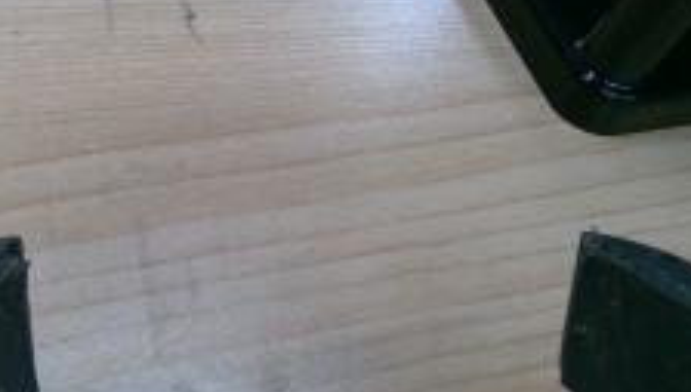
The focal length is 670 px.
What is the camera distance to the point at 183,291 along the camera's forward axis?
13.3 centimetres

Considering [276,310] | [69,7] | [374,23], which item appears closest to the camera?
[276,310]

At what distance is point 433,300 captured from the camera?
0.479 ft

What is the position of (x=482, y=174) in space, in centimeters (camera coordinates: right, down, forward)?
(3.2, -0.5, 17.0)

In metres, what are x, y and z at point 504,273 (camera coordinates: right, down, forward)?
(0.034, 0.017, 0.154)

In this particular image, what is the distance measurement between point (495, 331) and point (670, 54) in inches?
3.66

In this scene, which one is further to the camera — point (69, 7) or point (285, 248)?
point (69, 7)

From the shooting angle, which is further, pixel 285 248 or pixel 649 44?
pixel 649 44

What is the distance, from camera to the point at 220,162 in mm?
154

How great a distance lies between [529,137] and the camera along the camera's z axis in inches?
7.10

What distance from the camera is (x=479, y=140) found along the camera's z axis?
0.578 ft

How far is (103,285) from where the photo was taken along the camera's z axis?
130 mm

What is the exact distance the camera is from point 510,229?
0.530ft

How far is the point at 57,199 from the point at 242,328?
50mm

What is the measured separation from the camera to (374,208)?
15.7cm

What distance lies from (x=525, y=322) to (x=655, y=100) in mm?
71

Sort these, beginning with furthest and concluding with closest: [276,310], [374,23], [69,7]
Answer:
[374,23] → [69,7] → [276,310]

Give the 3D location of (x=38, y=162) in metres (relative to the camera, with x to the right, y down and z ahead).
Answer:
(-0.069, -0.008, 0.142)

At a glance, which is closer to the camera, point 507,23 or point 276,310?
point 276,310

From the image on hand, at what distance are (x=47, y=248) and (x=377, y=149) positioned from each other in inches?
3.18

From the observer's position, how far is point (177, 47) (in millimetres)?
172

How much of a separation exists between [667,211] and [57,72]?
0.500 ft
